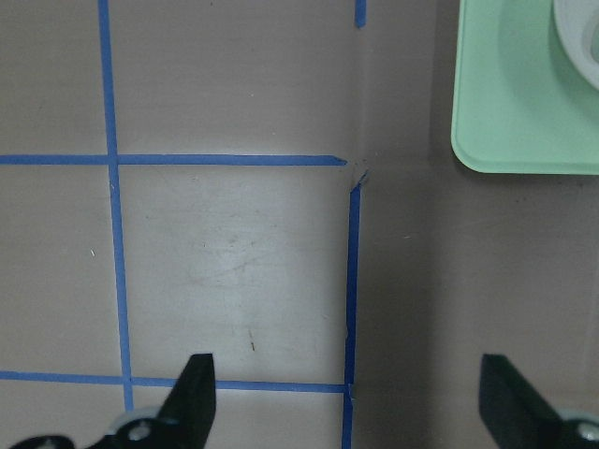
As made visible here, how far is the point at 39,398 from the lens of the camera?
0.476 meters

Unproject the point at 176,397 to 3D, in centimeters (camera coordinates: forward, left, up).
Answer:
(11.9, 3.5, -4.8)

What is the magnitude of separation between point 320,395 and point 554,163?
0.328 meters

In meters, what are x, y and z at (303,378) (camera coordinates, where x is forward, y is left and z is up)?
(0.457, 0.000, -0.163)

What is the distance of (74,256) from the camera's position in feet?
1.467

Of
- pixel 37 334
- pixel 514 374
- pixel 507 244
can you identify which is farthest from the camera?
pixel 37 334

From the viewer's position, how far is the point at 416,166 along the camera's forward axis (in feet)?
1.363

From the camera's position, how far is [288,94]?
411 millimetres

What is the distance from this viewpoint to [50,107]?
423 millimetres

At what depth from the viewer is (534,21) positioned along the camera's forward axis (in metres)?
0.386

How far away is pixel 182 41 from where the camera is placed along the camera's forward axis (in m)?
0.407

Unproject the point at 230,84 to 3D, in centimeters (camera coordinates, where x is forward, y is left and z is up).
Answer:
(41.2, 6.9, 13.2)

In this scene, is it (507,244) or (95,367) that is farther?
(95,367)

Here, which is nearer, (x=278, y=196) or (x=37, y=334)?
(x=278, y=196)

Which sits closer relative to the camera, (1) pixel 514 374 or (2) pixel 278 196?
(1) pixel 514 374

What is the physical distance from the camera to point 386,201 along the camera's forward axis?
422 mm

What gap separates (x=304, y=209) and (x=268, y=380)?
7.38 inches

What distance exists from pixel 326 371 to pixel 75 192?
0.316 m

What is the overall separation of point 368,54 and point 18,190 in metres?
0.373

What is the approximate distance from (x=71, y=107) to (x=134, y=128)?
0.065 meters

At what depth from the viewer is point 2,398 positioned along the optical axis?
0.478 m

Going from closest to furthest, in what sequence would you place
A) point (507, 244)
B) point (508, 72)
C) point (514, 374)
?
point (514, 374)
point (508, 72)
point (507, 244)

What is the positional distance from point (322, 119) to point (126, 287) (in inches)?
10.39
